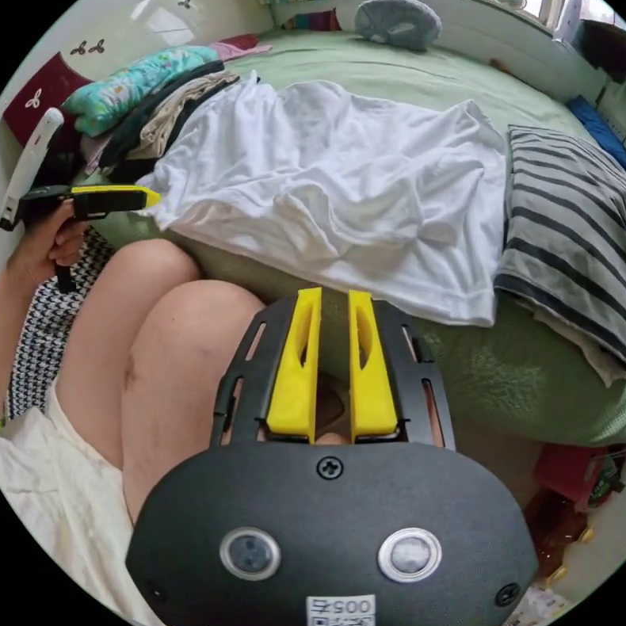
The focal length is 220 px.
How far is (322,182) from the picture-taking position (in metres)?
0.225

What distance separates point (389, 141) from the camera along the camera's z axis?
0.767 feet

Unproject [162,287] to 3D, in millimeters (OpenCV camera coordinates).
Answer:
(-167, -25, 213)

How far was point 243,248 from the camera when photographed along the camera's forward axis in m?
0.225

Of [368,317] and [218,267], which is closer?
[368,317]

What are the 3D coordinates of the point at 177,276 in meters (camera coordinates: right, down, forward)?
(-0.158, -0.040, 0.228)

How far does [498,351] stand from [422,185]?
0.653 ft

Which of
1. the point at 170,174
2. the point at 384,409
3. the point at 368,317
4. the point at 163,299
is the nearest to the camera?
the point at 384,409

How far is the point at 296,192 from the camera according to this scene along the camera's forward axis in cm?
22.3

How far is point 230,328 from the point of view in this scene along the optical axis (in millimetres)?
186

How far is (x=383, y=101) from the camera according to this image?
26.6 centimetres

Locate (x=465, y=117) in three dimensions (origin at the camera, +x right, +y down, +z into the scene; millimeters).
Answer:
(270, -357, 239)

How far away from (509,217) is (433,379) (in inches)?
8.24

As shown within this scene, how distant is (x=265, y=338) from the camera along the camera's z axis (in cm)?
9.0

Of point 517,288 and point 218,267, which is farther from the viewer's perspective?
point 218,267

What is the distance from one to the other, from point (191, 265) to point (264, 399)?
0.244 m

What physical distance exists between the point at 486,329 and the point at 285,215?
0.759 feet

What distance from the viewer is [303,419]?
64mm

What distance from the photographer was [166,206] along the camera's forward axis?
27.2 centimetres

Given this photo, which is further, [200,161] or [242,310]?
[200,161]

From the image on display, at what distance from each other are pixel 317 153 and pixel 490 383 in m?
0.337

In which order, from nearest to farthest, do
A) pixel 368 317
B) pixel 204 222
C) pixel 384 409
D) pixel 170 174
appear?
1. pixel 384 409
2. pixel 368 317
3. pixel 204 222
4. pixel 170 174

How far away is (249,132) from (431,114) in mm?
311
